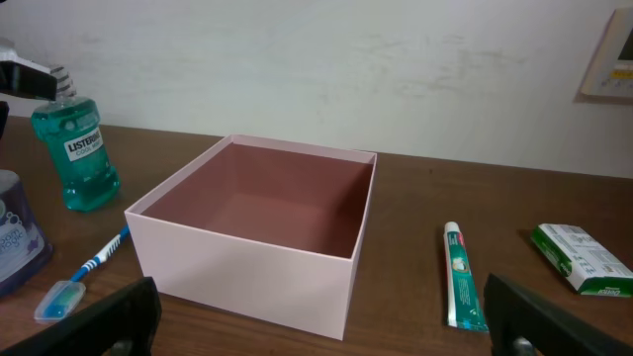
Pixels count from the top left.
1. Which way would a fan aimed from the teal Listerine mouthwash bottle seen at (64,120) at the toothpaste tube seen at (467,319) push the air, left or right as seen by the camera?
right
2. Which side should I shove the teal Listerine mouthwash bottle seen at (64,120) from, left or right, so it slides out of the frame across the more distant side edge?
left
